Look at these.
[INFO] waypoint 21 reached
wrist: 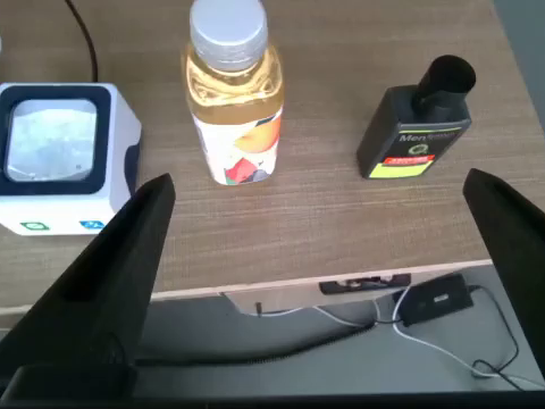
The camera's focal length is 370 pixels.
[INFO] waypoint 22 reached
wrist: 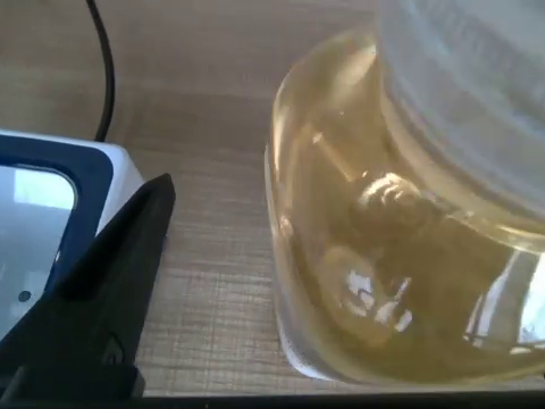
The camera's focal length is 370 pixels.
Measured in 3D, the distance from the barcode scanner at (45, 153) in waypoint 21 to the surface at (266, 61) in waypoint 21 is 7.0 in.
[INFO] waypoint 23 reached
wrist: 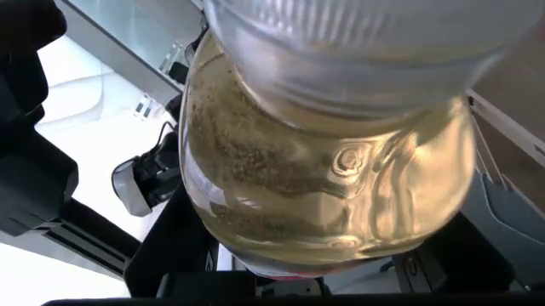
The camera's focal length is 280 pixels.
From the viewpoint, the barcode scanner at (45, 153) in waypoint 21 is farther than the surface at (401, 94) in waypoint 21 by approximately 1.4 in.
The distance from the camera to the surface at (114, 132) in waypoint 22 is 8.4 in.
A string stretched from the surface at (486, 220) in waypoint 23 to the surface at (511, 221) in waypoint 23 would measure 2.9 in.
